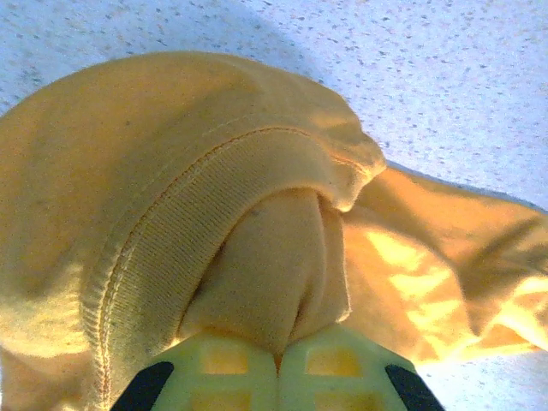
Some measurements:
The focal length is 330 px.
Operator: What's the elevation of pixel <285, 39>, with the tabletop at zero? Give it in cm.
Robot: 0.0 centimetres
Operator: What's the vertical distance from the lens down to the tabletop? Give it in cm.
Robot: 20.2 centimetres
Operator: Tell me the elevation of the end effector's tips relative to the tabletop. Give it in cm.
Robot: 11.7 centimetres
